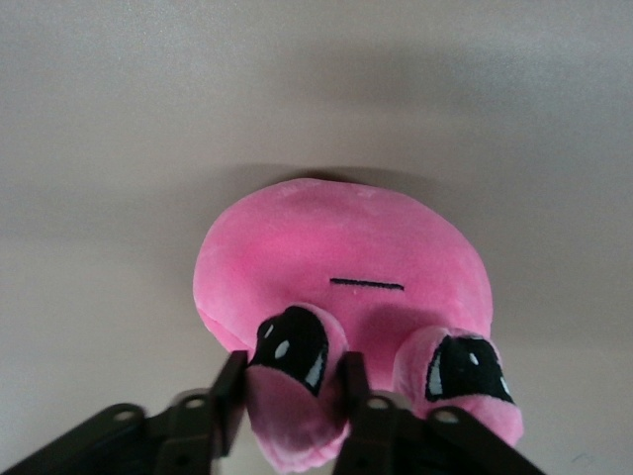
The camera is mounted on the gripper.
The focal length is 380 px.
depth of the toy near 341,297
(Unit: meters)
Around 0.185 meters.
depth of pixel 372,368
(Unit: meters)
Around 0.181 meters.
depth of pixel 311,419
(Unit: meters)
Around 0.130 meters.
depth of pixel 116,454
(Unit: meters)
Around 0.101 meters.
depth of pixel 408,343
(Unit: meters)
Around 0.171 meters.
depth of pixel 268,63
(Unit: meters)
Around 0.254 meters.
